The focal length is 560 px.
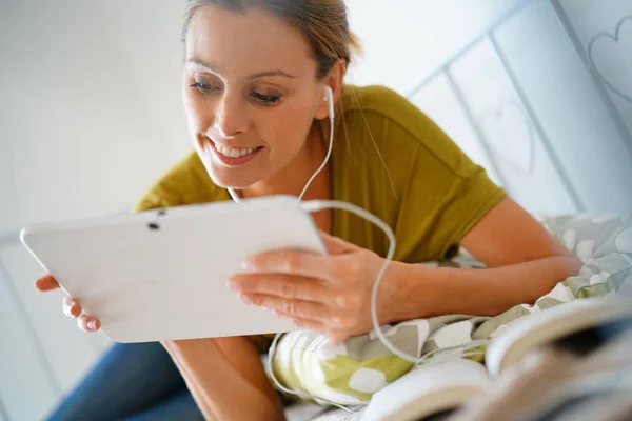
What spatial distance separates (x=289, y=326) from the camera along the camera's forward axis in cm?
62

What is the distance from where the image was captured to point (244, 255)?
0.52 metres

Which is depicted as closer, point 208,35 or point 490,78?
point 208,35

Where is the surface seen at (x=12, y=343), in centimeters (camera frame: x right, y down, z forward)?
(-79, 35, 145)

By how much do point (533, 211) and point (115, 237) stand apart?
2.96ft

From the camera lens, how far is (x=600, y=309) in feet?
1.17

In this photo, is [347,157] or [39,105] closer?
[347,157]

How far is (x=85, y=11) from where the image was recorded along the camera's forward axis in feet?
5.21

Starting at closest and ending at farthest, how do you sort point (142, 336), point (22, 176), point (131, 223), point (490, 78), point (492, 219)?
point (131, 223) < point (142, 336) < point (492, 219) < point (490, 78) < point (22, 176)

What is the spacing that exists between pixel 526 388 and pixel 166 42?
1.65 metres

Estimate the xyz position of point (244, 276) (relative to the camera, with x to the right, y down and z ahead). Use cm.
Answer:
(-7, 6, 54)

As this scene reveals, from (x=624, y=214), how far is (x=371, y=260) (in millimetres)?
513

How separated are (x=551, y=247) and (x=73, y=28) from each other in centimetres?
140

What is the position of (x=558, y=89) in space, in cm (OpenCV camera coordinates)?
(42, -21, 98)

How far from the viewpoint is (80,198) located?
157 centimetres

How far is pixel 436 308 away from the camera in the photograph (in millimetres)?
647

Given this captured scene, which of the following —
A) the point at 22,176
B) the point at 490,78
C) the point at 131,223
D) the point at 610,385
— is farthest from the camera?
the point at 22,176

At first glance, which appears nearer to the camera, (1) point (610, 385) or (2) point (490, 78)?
(1) point (610, 385)

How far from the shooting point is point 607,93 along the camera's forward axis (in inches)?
34.9

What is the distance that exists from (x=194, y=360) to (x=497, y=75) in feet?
2.61

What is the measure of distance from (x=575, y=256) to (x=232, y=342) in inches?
20.4

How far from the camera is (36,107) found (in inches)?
58.8

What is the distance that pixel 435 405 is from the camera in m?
0.38
